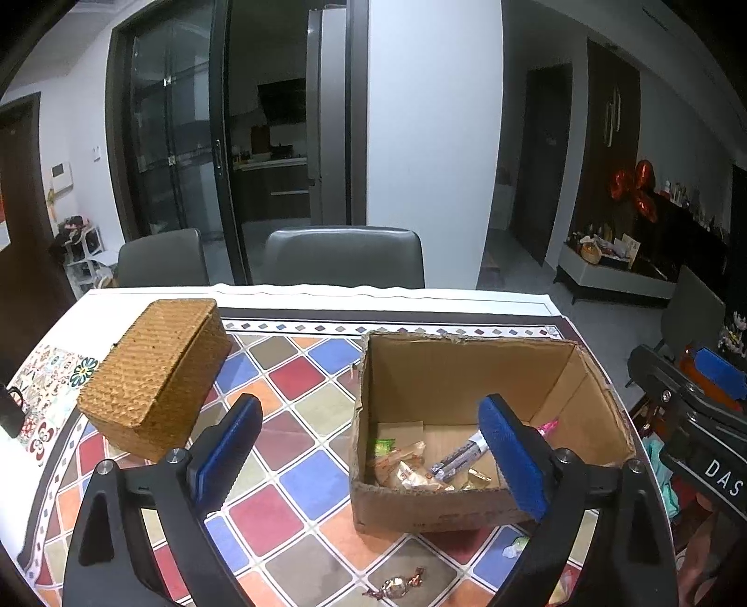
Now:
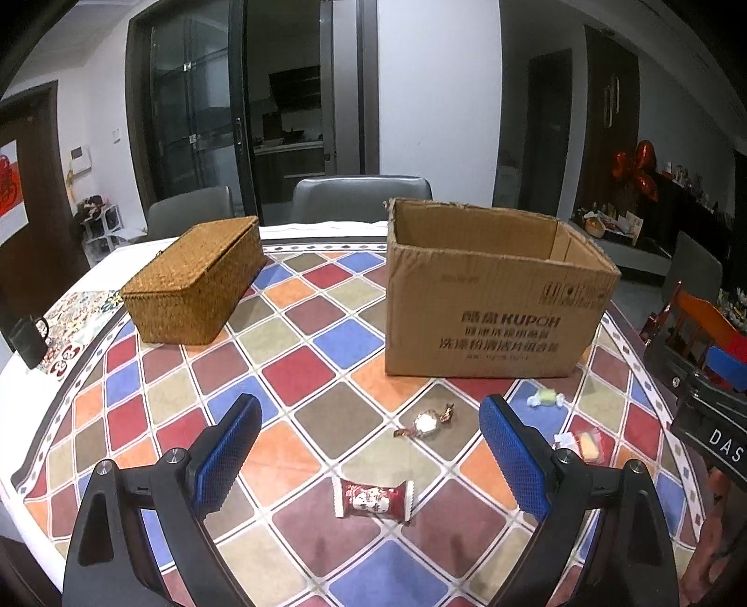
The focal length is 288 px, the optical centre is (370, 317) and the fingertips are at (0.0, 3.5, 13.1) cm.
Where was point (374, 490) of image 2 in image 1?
out of view
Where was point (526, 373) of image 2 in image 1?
[508, 523]
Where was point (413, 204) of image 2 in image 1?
[393, 338]
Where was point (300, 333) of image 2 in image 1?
[266, 467]
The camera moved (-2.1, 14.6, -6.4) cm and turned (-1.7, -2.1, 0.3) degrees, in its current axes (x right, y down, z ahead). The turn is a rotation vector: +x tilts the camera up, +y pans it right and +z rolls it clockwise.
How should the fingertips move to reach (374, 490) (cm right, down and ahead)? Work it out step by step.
Match in image 1: out of view, so can't triangulate
Depth by eye ≈ 18.9 cm
Right of the camera ≈ 0.3 cm
Down from the camera ≈ 13.0 cm
From the fingertips = (right, down, depth) − fingertips = (0.3, 13.0, 18.9) − (0.0, 3.5, 13.1) = (0.3, 9.5, 5.8) cm
Is that point where the fingertips would close? no
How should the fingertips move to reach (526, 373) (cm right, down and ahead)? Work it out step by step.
Match in image 1: (508, 523)
Lens distortion: too large to triangulate
Depth by eye ≈ 28.2 cm
Right of the camera ≈ 17.5 cm
Down from the camera ≈ 6.3 cm
From the fingertips = (right, down, depth) − fingertips = (17.5, 6.3, 28.2) − (0.0, 3.5, 13.1) = (17.5, 2.8, 15.1) cm
Is that point where the fingertips would close? no
